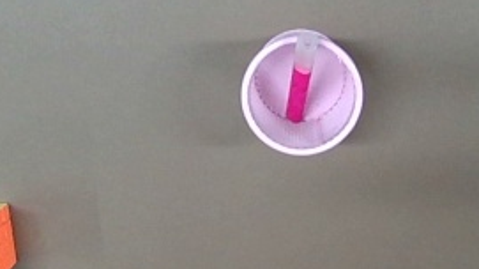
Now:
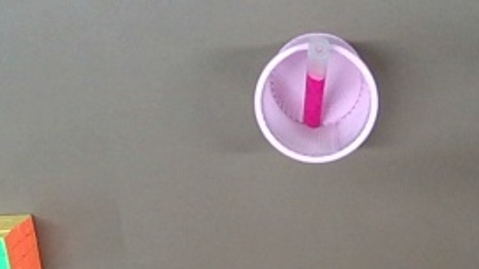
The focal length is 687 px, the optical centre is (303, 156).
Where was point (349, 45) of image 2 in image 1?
[334, 42]
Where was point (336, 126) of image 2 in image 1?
[319, 121]
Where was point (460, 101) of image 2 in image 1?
[439, 101]
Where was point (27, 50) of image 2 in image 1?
[10, 36]
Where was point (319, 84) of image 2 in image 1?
[305, 78]
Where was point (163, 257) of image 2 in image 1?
[141, 249]
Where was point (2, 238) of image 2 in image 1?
out of view
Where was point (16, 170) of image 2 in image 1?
out of view
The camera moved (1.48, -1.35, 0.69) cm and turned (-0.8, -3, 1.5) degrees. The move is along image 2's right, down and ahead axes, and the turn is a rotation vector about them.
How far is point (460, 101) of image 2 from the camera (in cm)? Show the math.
In image 1: (439, 101)
Lens distortion: small
Without the rotation = (439, 101) rotated by (0.8, 3, -1.5) degrees = (475, 87)
Shift in x = 475 - 460 = 15 px
Pixels from centre = 475 - 303 = 172 px
Depth = (focal length * move right - pixels from centre * move ahead) / shift = (687 * 1.48 - 172 * 0.69) / 15 = (1016.76 - 118.68) / 15 = 898.08 / 15 = 59.9 cm
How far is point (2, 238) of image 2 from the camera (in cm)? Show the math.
In image 1: out of view, so can't triangulate
Depth by eye ≈ 58.5 cm
